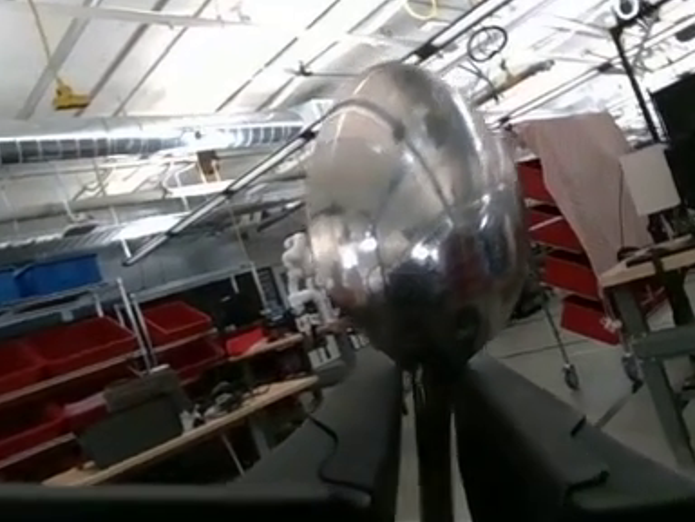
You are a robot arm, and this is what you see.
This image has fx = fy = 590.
Q1. Find the real distance, not the image one, between point (171, 176) and point (339, 412). I need it in meters. Format: JSON
A1. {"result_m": 5.12}

Q2. What's the camera depth reading for point (109, 80) in meters? Format: JSON
A2. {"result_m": 3.89}

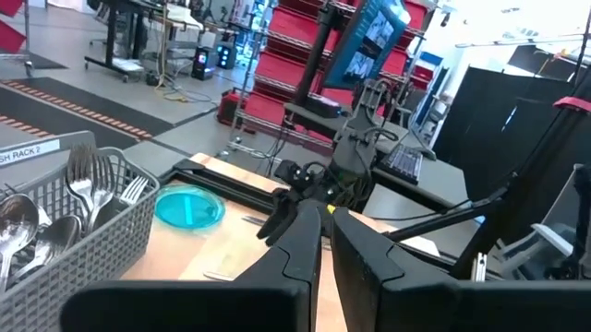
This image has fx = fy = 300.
Q3. Find the real distance, not the image one, between the caddy near (75, 212) and point (311, 152). I need it in meters. Format: JSON
A3. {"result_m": 2.87}

Q4. What's the camera depth reading for point (172, 171) in meters? Format: JSON
A4. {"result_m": 0.72}

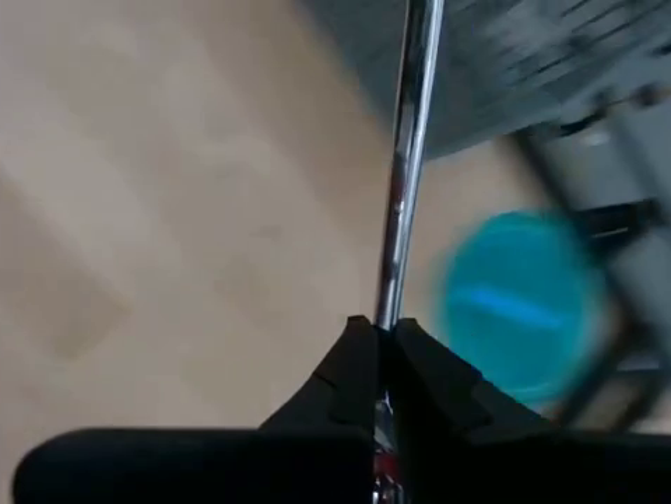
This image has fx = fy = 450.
Q5. Find the real distance, not the image one, between point (69, 455) and point (453, 142). I need it in meters. Format: JSON
A5. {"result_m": 0.29}

Q6. What's the camera depth reading for point (631, 262) in meters? Format: JSON
A6. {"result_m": 0.40}

